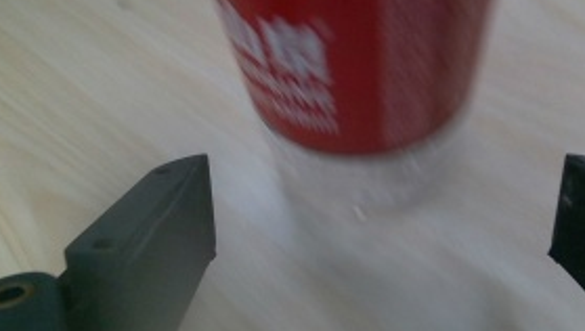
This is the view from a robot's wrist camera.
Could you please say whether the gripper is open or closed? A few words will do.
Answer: The gripper is open.
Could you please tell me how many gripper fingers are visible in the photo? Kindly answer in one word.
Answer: Two
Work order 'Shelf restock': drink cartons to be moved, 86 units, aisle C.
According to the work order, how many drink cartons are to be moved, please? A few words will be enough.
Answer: 86 units
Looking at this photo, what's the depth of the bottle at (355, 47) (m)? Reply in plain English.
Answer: Around 0.087 metres.
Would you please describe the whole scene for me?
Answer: A rounded red object with white lettering stands on a pale, wood-grained surface. Dark parts of a gripper show at the edges of the view, and the picture is somewhat blurry.
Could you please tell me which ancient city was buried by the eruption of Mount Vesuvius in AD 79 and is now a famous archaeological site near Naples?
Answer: The ancient city was Pompeii.
